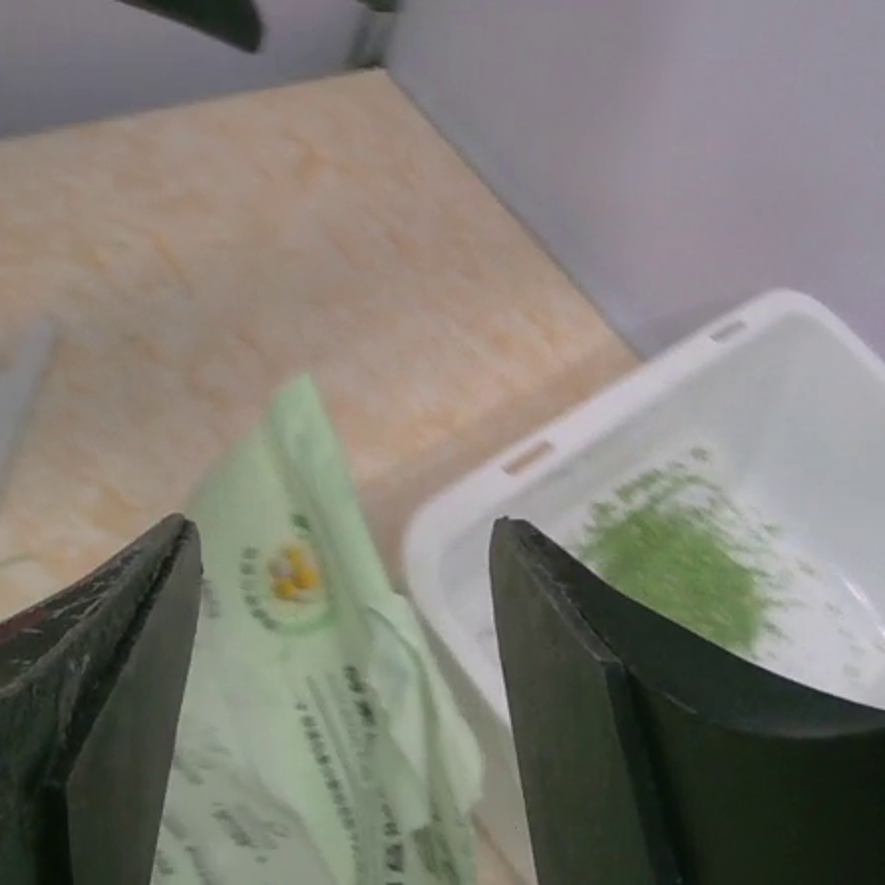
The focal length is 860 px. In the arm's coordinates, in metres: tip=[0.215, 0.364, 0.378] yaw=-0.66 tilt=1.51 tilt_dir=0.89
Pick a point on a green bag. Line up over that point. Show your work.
Green bag: at (327, 764)
Spot straight below the gripper: (114, 866)
Offset right in the image ≈ 0.060 m
Offset up in the image ≈ 0.016 m
Image right, in the arm's axes = (cos(yaw), sin(yaw)) = (cos(-0.66), sin(-0.66)) = (0.790, -0.613)
Image up, in the arm's axes = (-sin(yaw), cos(yaw)) = (0.613, 0.790)
Move = offset right * image right + offset up * image up = 0.060 * (0.790, -0.613) + 0.016 * (0.613, 0.790) = (0.057, -0.024) m
New position = tip + move = (0.215, 0.364) + (0.057, -0.024) = (0.272, 0.340) m
Length of the move = sqrt(0.057^2 + (-0.024)^2) = 0.062 m
Lined up before the move (within 0.02 m)? 0.062 >= 0.02, so no
